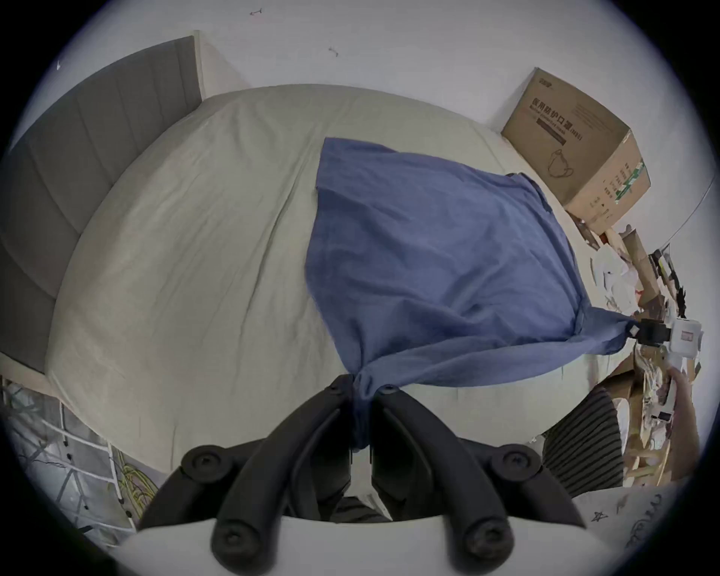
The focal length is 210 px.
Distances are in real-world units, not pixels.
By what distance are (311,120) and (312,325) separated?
0.50 m

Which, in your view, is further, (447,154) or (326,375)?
(447,154)

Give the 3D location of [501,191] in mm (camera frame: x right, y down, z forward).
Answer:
(324, -225, 386)

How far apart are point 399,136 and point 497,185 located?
0.859ft

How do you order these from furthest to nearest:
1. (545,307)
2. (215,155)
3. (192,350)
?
(215,155) > (545,307) > (192,350)

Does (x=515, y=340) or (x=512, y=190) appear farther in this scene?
(x=512, y=190)

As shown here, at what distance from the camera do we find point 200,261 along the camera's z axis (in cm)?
21.1

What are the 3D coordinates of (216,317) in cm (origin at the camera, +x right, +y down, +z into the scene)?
(-15.0, 2.9, 18.9)

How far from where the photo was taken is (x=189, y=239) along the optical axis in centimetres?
22.1

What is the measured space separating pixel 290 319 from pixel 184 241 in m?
0.19

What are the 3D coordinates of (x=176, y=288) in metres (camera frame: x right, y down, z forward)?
(-0.217, 0.000, 0.191)

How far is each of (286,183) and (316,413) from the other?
0.32m

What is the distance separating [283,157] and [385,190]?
0.19 meters

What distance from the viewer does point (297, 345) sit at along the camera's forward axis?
0.19m

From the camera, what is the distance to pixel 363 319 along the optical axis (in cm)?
20.9

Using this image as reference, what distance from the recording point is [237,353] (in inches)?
7.06

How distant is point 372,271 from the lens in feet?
0.78

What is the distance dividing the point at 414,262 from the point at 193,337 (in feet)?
0.87

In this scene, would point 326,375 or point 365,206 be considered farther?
point 365,206

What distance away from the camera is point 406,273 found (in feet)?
0.80

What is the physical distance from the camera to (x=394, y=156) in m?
0.37

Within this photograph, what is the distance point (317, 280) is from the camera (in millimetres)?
226

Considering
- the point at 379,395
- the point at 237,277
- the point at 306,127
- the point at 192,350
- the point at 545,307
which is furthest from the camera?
the point at 306,127
